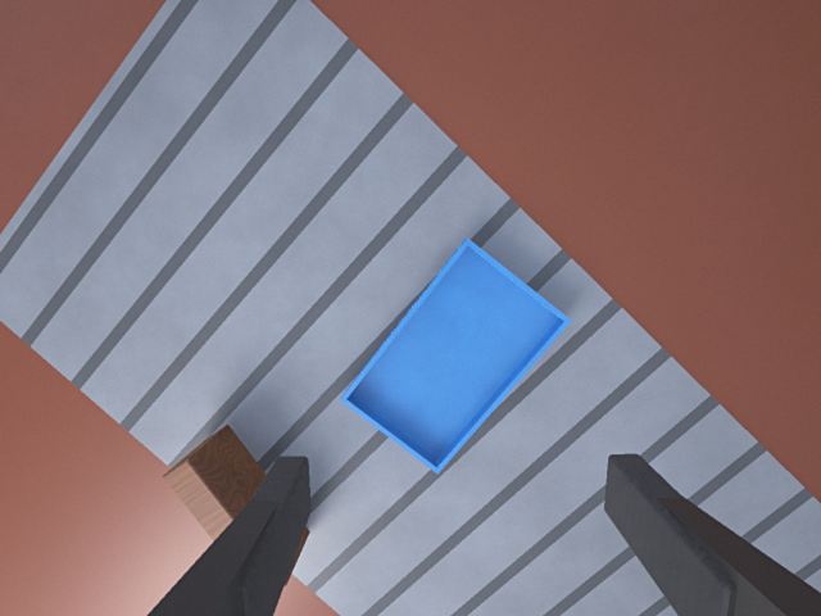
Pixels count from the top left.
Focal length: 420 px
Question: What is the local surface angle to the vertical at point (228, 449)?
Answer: About 0 deg

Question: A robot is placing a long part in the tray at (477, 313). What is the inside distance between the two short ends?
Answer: About 11.9 centimeters

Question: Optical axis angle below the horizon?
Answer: About 80 deg

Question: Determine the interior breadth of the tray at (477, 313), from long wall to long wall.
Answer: About 7.1 centimeters

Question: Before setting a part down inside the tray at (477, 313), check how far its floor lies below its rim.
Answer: About 1.0 centimeters

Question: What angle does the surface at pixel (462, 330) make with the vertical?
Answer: About 90 deg

